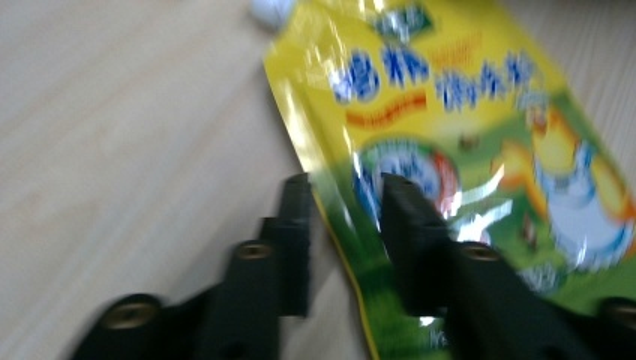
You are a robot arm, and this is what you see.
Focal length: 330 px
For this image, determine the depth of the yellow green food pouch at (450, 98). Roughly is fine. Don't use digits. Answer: fourteen centimetres
